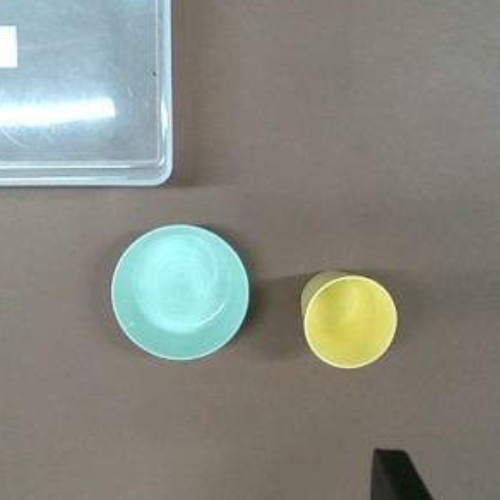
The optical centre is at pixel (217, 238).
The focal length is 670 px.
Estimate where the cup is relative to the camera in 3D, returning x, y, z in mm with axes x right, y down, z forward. 121, 74, 608
